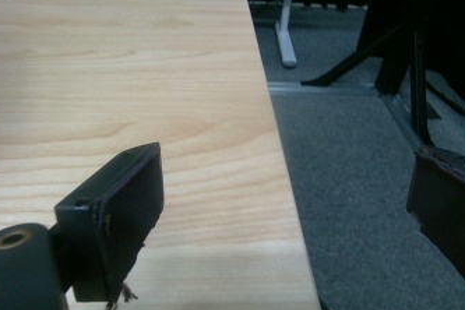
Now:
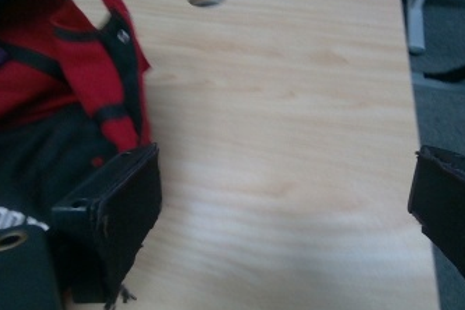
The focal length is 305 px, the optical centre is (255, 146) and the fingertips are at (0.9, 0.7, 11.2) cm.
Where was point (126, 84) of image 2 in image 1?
out of view
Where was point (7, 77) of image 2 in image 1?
out of view
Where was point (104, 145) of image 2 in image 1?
out of view
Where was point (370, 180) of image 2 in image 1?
[218, 108]
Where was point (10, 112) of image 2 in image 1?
out of view
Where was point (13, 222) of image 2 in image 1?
out of view
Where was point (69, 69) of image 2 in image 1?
out of view
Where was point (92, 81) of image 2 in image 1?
out of view
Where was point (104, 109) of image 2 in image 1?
out of view
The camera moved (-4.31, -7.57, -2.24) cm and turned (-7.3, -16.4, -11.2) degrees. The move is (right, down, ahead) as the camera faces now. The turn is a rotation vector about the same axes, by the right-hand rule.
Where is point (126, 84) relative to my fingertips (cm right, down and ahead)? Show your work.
Match in image 1: out of view, so can't triangulate
Depth by eye ≈ 21.4 cm
Right of the camera = (x - centre x) × depth / focal length = (126 - 255) × 21.4 / 305 = -9.1 cm
Down from the camera = (y - centre y) × depth / focal length = (84 - 146) × 21.4 / 305 = -4.4 cm
From the fingertips = (right, down, depth) - fingertips = (-9.1, -4.4, 21.4) - (0.9, 0.7, 11.2) = (-10.0, -5.1, 10.2) cm
Between the fingers? no
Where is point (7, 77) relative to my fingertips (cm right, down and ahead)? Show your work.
Match in image 1: out of view, so can't triangulate
Depth by eye ≈ 23.3 cm
Right of the camera ≈ -19.1 cm
Down from the camera ≈ -5.3 cm
From the fingertips = (right, down, depth) - fingertips = (-19.1, -5.3, 23.3) - (0.9, 0.7, 11.2) = (-20.0, -6.0, 12.1) cm
Between the fingers? no
